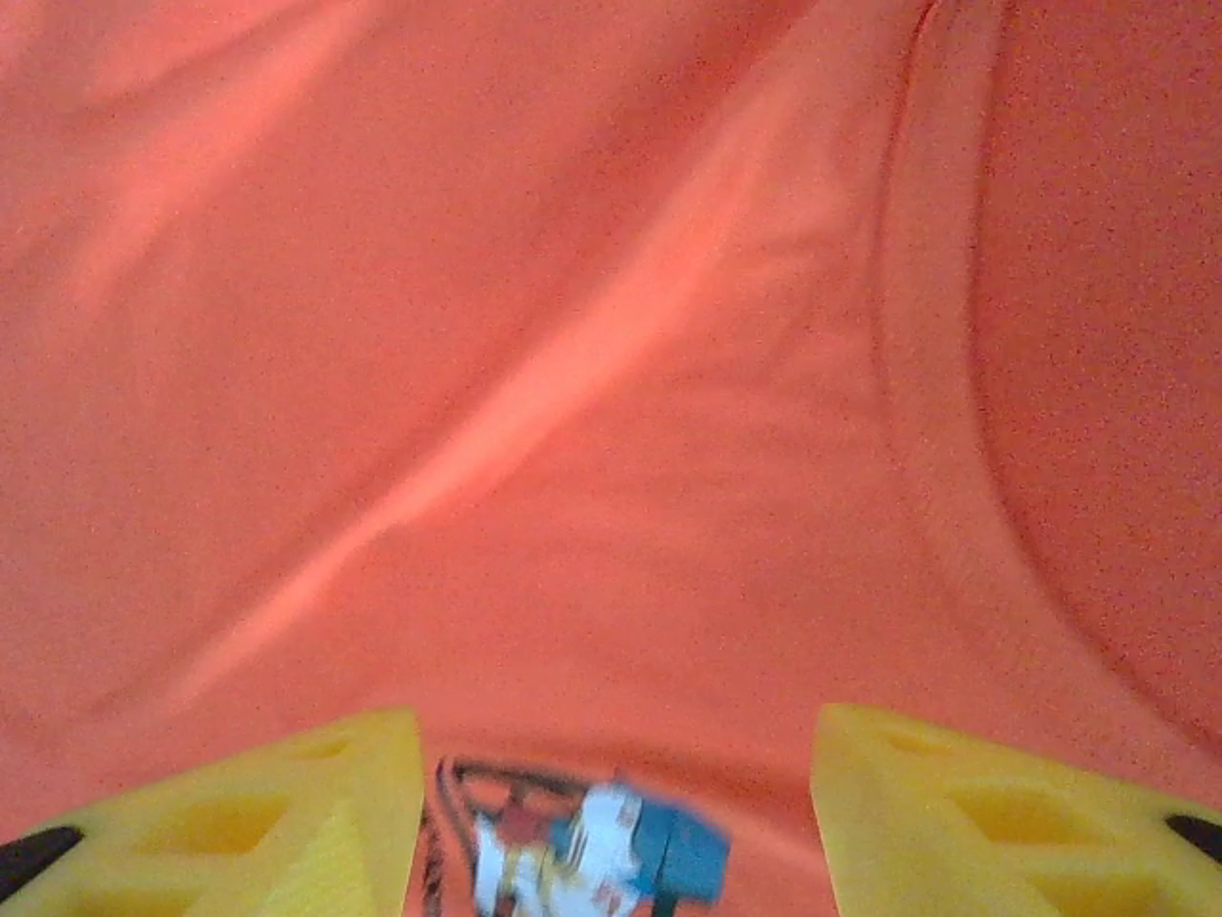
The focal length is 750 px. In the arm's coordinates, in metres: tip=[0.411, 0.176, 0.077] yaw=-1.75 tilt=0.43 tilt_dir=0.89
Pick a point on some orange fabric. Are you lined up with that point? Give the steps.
Orange fabric: pixel (587, 383)
Where the gripper would land: (729, 560)
Error right in the image ≈ -0.030 m
Error up in the image ≈ 0.034 m
Image right, in the arm's axes = (cos(yaw), sin(yaw)) = (cos(-1.75), sin(-1.75)) = (-0.178, -0.984)
Image up, in the arm's axes = (-sin(yaw), cos(yaw)) = (0.984, -0.178)
Move = error right · image right + error up · image up = -0.030 · (-0.178, -0.984) + 0.034 · (0.984, -0.178) = (0.039, 0.023) m
Goal = tip + move = (0.411, 0.176) + (0.039, 0.023) = (0.450, 0.199) m
Length of the move = √(0.039² + 0.023²) = 0.045 m
Lined up (within 0.02 m)? 0.045 ≥ 0.02, so no
